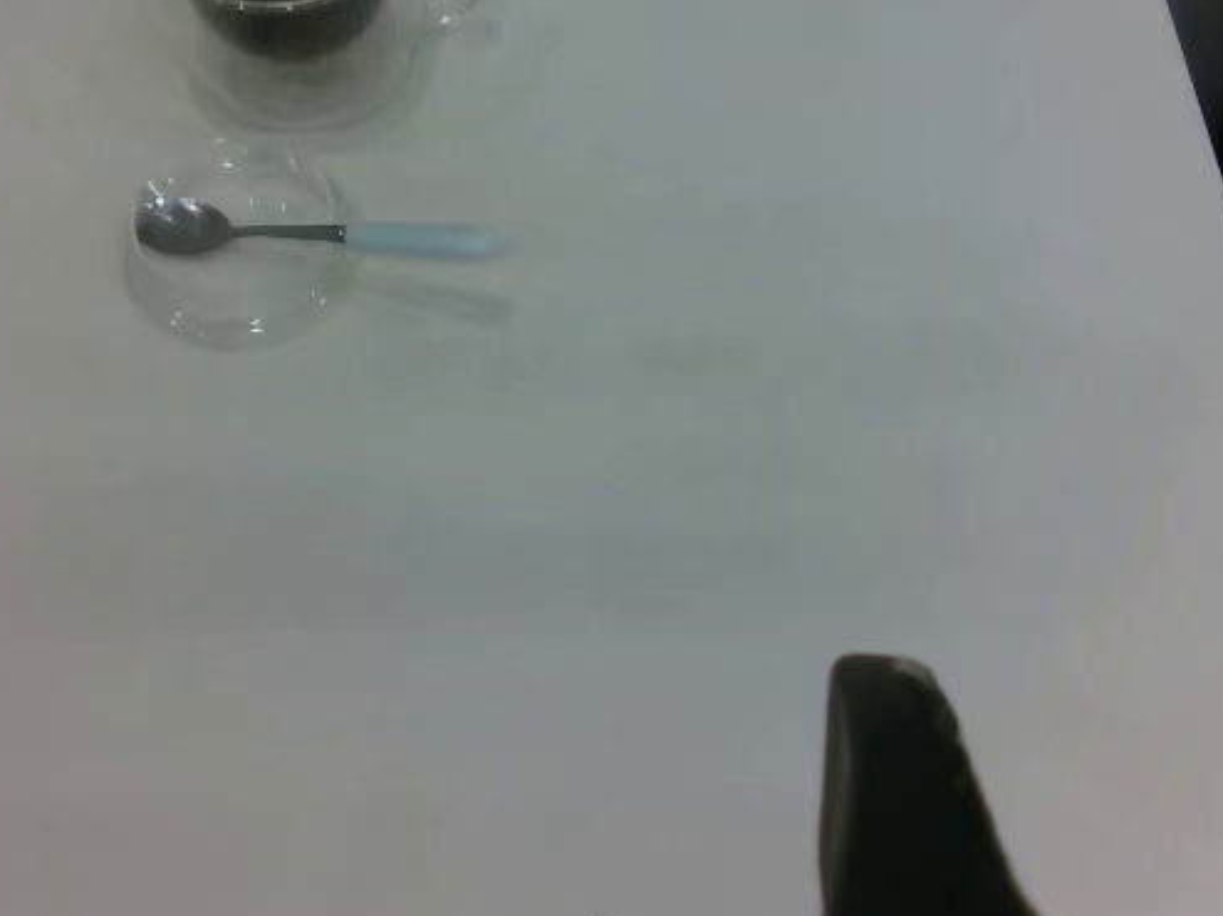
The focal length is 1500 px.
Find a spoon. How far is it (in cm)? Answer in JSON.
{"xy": [181, 226], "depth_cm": 56.8}
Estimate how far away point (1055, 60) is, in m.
0.622
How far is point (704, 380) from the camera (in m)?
0.539
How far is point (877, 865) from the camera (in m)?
0.093
